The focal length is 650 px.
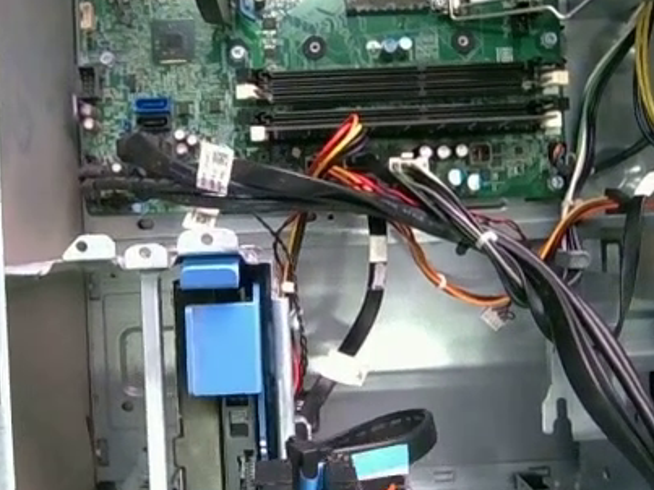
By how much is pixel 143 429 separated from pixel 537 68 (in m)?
0.27

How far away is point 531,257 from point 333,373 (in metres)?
0.10

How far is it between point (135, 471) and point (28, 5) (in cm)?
23.2

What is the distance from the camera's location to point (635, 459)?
226 millimetres

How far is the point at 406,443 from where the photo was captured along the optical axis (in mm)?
208

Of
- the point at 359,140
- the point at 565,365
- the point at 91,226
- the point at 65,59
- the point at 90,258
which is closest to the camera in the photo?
the point at 90,258

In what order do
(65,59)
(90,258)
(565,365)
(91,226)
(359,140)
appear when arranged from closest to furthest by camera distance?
(90,258), (565,365), (359,140), (65,59), (91,226)

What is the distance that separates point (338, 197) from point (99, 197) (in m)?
0.12

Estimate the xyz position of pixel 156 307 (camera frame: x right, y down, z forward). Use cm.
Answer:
(-5.0, 1.8, 18.4)

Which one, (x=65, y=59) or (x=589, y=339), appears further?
(x=65, y=59)

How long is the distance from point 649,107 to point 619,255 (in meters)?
0.08

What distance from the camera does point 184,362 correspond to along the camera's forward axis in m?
0.19

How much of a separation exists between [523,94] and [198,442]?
23.4 centimetres

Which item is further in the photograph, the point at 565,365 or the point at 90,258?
the point at 565,365

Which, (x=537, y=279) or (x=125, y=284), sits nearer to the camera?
(x=537, y=279)

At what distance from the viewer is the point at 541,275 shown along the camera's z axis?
26.1 centimetres

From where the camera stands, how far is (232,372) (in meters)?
0.18

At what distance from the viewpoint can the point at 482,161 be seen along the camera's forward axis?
1.064ft

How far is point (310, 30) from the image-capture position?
0.32m

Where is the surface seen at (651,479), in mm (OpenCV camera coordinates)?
(107, 78, 223)

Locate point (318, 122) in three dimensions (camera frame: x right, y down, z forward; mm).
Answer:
(-4, -60, 315)

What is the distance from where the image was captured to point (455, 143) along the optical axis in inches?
12.82

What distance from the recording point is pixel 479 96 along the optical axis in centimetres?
32.6
